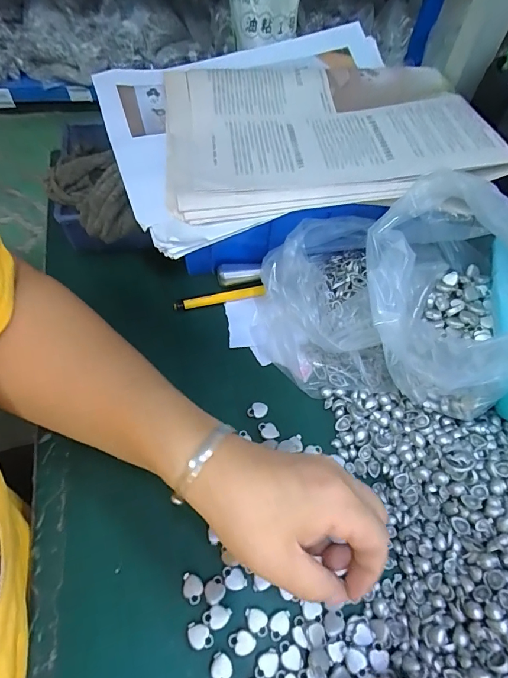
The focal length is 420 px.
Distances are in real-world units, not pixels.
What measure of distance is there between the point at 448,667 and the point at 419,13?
1.82 metres

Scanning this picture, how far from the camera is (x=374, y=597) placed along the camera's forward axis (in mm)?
281

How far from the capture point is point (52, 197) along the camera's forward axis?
14.83 inches

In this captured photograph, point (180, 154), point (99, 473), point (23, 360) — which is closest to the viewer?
point (23, 360)

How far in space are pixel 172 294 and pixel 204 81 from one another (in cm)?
20.4

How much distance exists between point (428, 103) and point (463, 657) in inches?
16.75

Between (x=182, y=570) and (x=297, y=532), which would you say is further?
(x=182, y=570)

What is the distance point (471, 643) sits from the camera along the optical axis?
256 millimetres

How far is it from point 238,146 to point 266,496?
0.929 ft

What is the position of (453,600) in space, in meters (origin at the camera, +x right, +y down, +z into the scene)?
(0.130, 0.169, 0.271)

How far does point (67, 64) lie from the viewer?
1.69 m

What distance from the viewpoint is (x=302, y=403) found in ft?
1.14

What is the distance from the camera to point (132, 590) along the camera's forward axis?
27.8 cm

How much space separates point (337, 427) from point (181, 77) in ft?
1.17

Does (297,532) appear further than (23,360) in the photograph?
No

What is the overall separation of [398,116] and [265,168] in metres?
0.14

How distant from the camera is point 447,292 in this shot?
353mm

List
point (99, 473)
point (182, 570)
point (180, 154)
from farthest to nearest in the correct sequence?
point (180, 154) > point (99, 473) > point (182, 570)

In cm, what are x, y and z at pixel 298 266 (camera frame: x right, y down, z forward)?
(3.5, -5.8, 32.9)

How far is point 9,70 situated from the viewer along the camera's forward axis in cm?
178.7

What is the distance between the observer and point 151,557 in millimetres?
287

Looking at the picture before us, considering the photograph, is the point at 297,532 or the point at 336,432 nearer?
the point at 297,532

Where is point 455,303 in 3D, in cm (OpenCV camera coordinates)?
(17.0, -3.0, 34.7)
